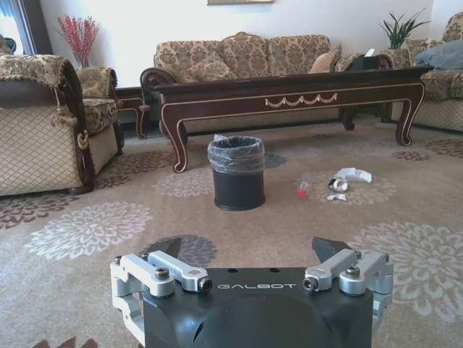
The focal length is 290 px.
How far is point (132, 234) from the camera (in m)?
1.042
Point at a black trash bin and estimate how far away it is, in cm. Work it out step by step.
Position in the image: (236, 159)
Opposite edges: (214, 173), (263, 172)
Apparent size = √((263 - 214)² + (173 - 172)²) = 49 px
True size ≈ 20.1 cm
Depth = focal length · true size / apparent size = 290 · 20.1 / 49 = 119.0 cm
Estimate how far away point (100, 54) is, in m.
3.303
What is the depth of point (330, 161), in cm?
173.1
